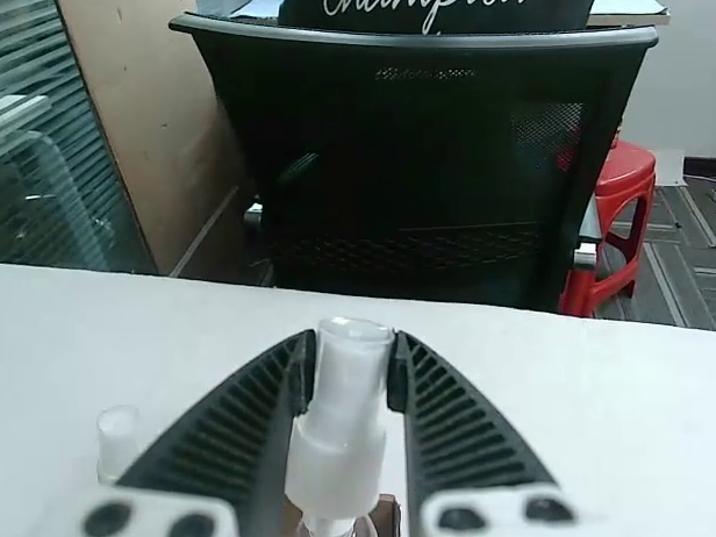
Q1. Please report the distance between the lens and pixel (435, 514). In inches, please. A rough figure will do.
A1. About 3 inches

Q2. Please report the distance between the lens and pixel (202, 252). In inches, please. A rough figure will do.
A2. About 56 inches

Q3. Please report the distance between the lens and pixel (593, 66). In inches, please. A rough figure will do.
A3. About 20 inches

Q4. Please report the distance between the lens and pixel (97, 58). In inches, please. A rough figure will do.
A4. About 40 inches

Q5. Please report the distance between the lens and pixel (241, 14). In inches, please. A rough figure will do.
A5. About 59 inches

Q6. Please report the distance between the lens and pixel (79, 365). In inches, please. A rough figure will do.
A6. About 18 inches

